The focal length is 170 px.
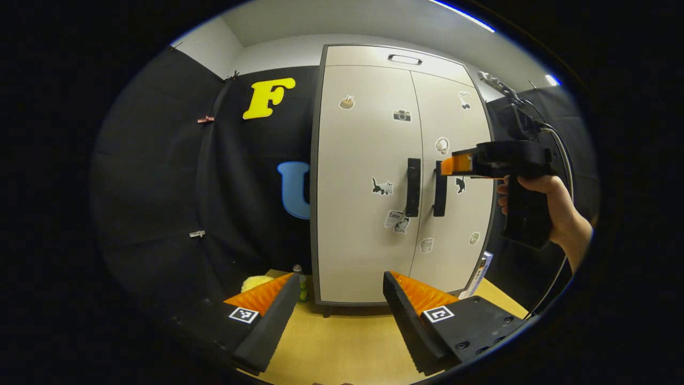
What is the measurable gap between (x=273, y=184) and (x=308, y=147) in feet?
0.888

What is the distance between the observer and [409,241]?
41.5 centimetres

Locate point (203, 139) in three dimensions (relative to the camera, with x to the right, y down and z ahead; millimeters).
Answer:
(-762, -350, 682)

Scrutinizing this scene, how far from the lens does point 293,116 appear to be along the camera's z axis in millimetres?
774

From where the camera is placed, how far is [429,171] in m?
0.394

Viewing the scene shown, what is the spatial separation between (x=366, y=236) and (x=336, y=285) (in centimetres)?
20.6

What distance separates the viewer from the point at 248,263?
0.856m

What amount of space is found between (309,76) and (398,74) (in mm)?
631

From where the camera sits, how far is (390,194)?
40.3 cm

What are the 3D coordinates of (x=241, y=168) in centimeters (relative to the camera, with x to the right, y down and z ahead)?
(-52.0, -15.7, 78.2)

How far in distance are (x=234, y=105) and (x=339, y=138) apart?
32.91 inches

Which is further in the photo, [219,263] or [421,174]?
[219,263]

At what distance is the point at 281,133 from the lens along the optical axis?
2.565 ft

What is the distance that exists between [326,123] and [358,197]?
223mm

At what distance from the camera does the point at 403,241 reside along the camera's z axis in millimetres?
415

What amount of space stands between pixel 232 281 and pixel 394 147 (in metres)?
1.231

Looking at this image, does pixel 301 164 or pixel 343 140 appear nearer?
pixel 343 140

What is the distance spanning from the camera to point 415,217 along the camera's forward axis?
40.7 centimetres

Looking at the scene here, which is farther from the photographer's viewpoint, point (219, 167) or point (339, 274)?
point (219, 167)

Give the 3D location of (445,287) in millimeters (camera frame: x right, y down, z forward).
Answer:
(363, 366, 425)

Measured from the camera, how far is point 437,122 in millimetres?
381
